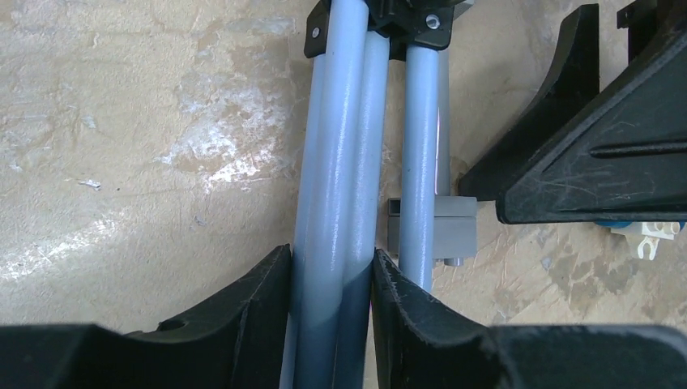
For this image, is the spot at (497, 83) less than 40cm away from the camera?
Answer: Yep.
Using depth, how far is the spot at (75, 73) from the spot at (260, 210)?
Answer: Around 9.3cm.
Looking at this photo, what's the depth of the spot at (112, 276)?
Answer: Around 14.1cm.
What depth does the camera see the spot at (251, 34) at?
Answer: Around 16.4cm.
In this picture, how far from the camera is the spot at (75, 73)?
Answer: Around 14.0cm.
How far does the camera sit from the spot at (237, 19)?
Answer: Around 16.2cm.
